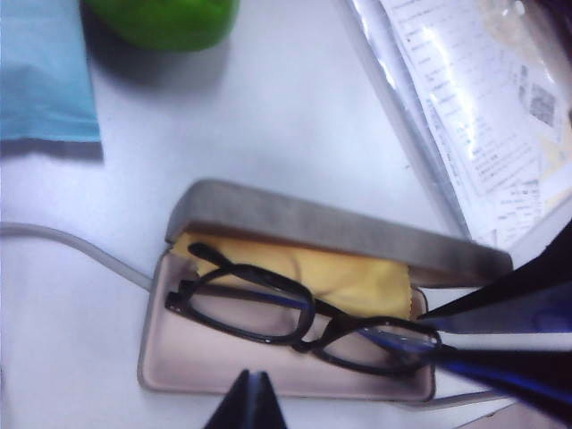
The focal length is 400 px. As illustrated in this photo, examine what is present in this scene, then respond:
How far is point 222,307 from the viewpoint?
0.20 m

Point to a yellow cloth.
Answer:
(331, 272)

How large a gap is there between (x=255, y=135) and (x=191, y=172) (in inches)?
1.70

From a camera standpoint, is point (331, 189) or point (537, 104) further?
point (537, 104)

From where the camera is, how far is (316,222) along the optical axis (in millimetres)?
147

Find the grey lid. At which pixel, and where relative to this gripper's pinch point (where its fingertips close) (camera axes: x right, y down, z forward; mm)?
(340, 227), offset (27, -33, 56)

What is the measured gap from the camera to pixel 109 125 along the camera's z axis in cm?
20.3

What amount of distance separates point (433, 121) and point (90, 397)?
0.26 metres

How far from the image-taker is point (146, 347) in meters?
0.18

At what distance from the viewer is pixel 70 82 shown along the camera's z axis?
168 millimetres

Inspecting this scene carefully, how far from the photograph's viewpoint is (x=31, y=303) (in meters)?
0.18

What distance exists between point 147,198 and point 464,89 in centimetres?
23.2

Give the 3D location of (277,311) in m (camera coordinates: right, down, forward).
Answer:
(-0.008, 0.050, 0.210)

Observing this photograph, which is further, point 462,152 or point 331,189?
point 462,152

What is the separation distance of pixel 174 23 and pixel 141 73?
0.05 meters

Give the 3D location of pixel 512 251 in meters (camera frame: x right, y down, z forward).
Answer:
(0.159, 0.026, 0.297)

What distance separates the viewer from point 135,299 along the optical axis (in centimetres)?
19.7

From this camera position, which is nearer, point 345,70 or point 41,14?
point 41,14

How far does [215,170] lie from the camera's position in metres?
0.22
